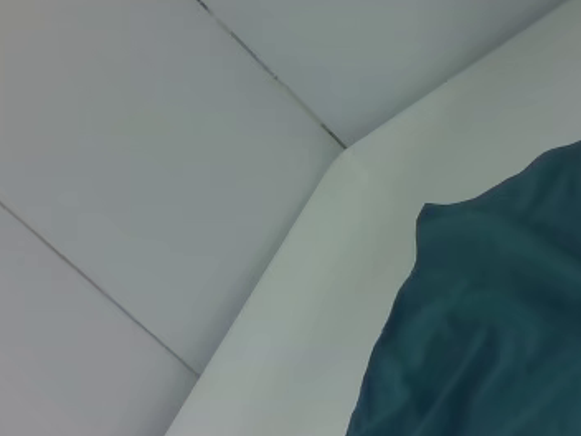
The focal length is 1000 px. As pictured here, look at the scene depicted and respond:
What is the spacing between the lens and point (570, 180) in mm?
687

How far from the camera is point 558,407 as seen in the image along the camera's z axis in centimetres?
51.7

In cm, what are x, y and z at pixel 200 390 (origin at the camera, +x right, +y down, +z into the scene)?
(-9.2, 17.7, 102.8)

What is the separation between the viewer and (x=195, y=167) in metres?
1.161

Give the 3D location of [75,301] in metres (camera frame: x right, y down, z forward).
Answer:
(-0.221, 0.086, 1.031)

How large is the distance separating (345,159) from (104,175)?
0.307 metres

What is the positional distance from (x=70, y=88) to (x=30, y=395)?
337mm

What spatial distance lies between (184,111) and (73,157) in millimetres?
156

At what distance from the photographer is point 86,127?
3.596 feet

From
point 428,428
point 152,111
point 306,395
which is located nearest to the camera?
point 428,428

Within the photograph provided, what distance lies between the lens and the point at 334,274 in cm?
96.2

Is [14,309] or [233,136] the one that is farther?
[233,136]

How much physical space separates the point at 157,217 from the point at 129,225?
0.037 m

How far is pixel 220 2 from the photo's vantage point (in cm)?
121.7

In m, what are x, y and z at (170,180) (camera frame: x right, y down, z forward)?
(-0.136, -0.042, 1.137)

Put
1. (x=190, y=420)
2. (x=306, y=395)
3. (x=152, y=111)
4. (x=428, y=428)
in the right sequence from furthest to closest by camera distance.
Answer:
(x=152, y=111) > (x=190, y=420) > (x=306, y=395) > (x=428, y=428)

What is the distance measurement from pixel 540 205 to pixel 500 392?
0.580ft

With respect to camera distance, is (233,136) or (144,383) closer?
(144,383)

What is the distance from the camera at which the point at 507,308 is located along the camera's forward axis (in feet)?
2.064

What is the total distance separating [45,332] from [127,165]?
0.213m

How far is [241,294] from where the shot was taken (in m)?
1.146

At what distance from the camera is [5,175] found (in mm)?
1028

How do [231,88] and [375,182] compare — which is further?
[231,88]
